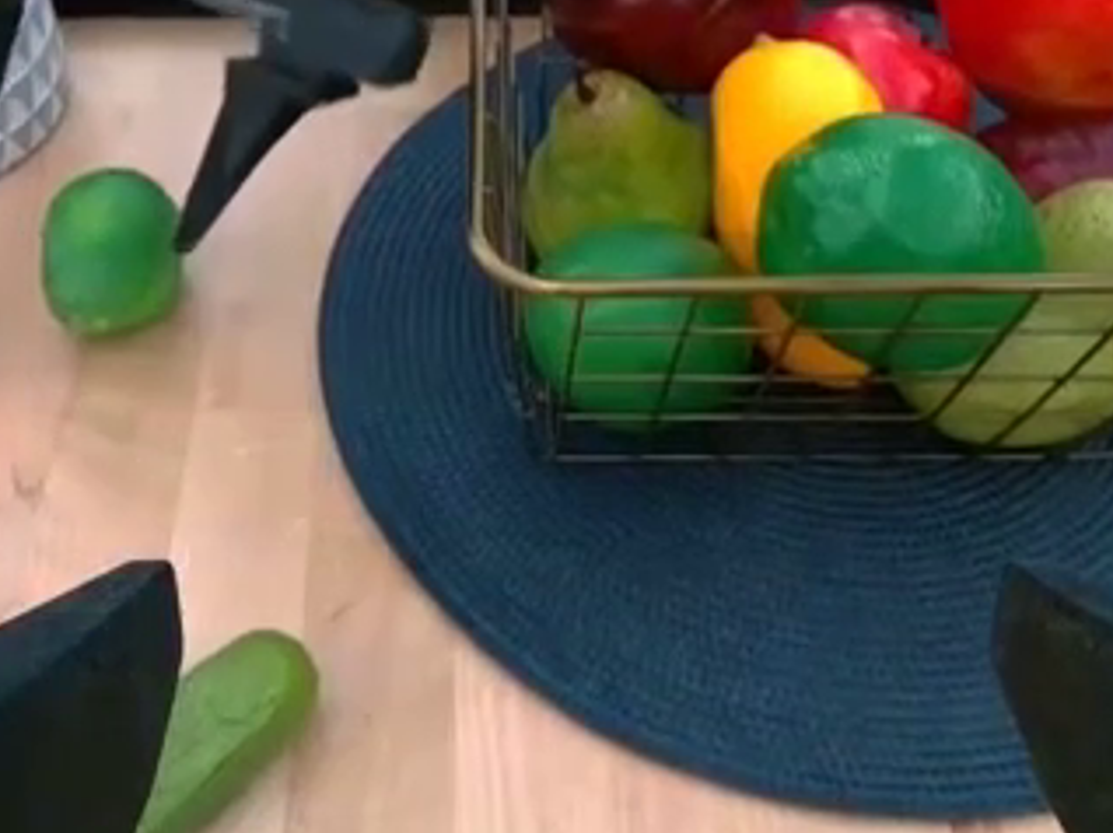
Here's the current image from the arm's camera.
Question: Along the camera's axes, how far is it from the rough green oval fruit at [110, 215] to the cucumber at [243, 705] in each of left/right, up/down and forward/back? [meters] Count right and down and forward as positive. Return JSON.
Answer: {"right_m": 0.065, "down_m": 0.148, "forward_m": -0.088}

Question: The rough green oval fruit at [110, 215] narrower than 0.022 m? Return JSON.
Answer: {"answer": false}

